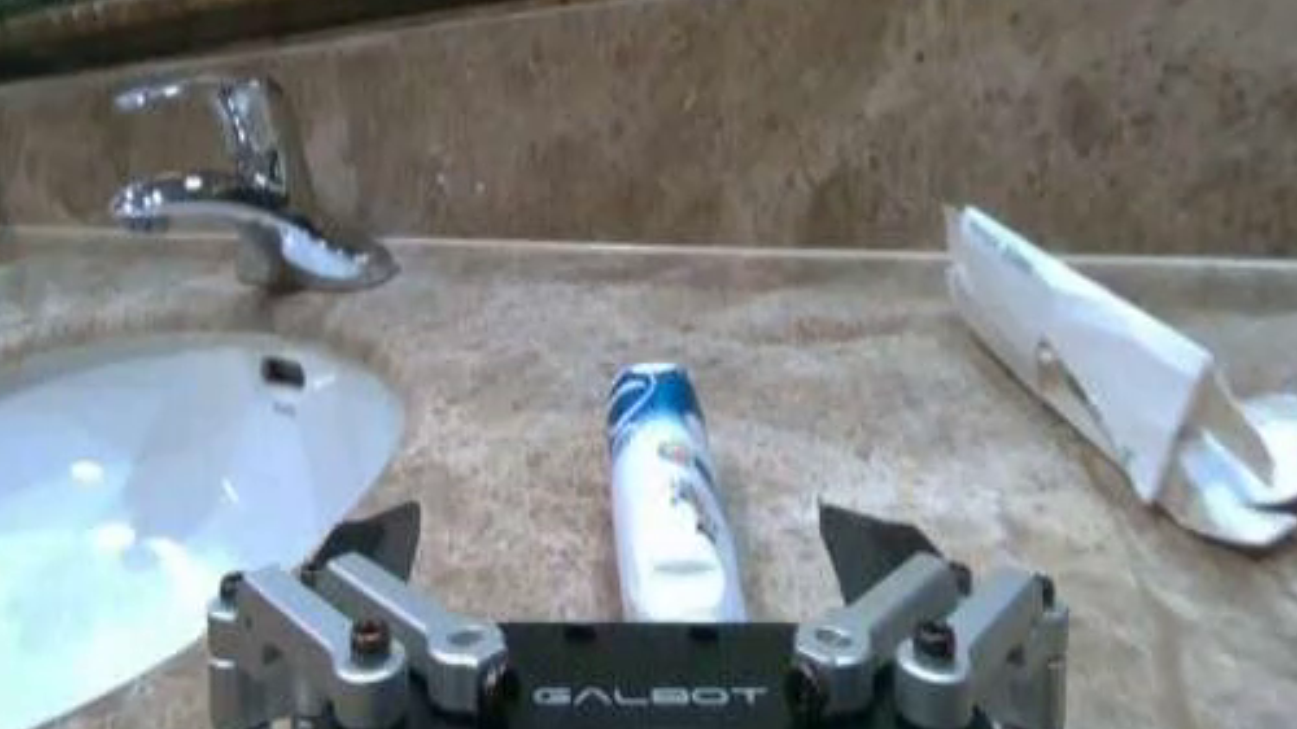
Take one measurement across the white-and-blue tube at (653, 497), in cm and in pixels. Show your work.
True span ≈ 3.4 cm
Edges: (610, 503), (718, 488)
Span in the image = √((718 − 610)² + (503 − 488)²) = 109 px
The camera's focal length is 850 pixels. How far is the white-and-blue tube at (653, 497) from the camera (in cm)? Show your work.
Distance from the camera = focal length × true span / span in the image = 850 × 3.4 / 109 = 26.5 cm
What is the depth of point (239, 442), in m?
0.460
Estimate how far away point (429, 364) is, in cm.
46.6
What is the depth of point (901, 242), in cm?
47.0
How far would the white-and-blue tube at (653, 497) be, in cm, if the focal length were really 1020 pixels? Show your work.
Distance from the camera = focal length × true span / span in the image = 1020 × 3.4 / 109 = 31.8 cm
